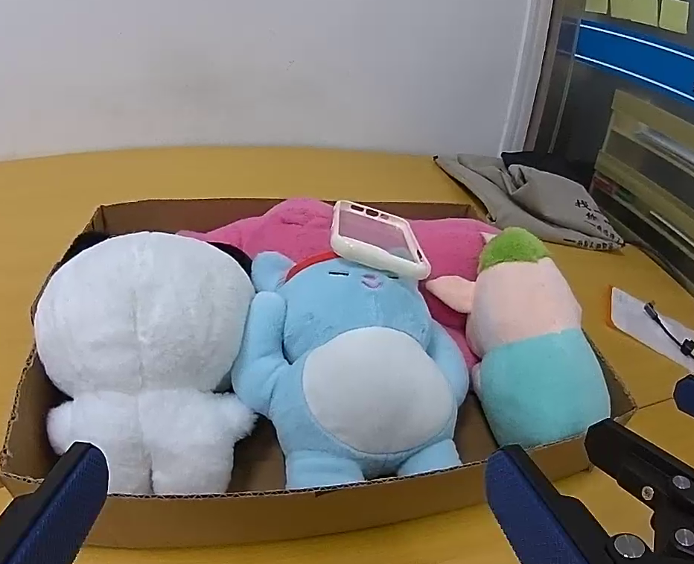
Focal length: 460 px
When you look at this picture and think about how far things are from the camera, which would you say is nearer, the surface at <484, 53> or the pink plush @ <273, 231>? Answer in a sentence. Answer "None" if you can't see it.
The pink plush @ <273, 231> is closer.

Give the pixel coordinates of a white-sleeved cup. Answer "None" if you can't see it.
None

Report the depth value at the grey cloth bag. Tell me briefly. Answer "None" if you can't see it.
Roughly 764 millimetres from the viewpoint.

Find the cardboard box and give the pixel. Answer "None" if you can't see it.
<289, 507>

